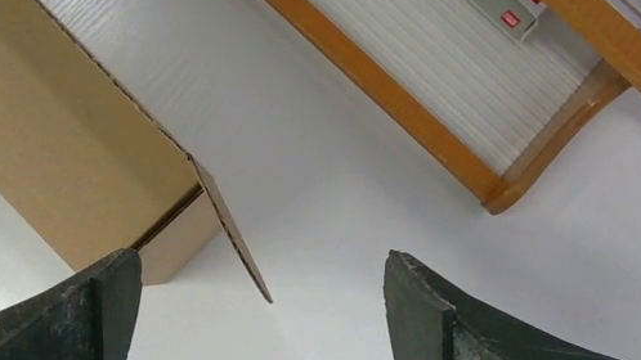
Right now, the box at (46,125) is 11.2 cm from the gripper tips.
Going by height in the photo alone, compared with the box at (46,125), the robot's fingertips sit lower.
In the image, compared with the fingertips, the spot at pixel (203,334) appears lower.
